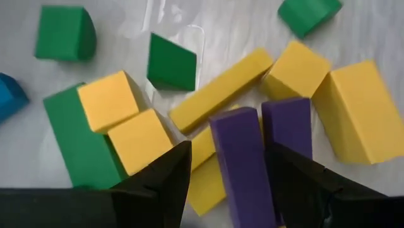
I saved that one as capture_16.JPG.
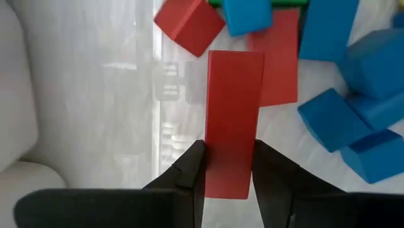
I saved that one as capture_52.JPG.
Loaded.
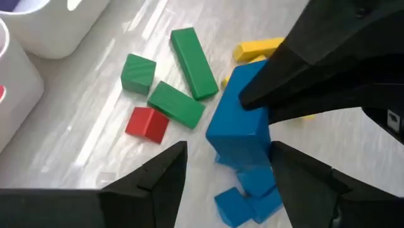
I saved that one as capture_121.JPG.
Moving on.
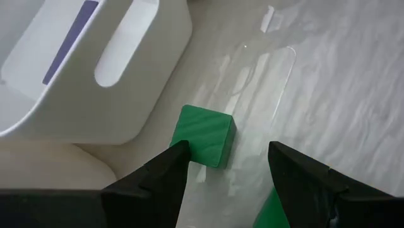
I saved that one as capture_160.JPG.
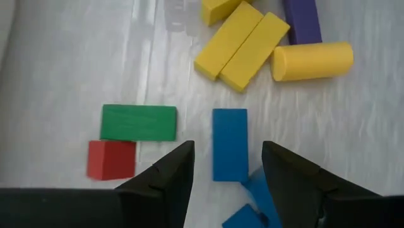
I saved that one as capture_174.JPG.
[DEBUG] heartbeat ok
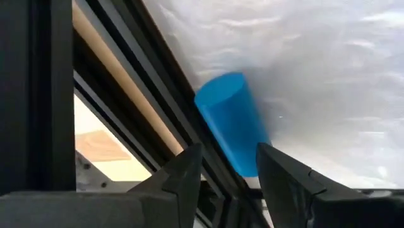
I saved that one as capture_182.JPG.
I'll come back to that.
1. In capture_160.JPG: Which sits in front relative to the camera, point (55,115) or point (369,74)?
point (55,115)
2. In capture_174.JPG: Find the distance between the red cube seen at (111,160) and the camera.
approx. 16.2 centimeters
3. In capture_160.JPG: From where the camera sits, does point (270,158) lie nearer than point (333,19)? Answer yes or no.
yes
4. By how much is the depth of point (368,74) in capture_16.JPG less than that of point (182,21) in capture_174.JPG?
6.8 centimeters
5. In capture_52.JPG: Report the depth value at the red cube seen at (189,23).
approx. 12.7 centimeters
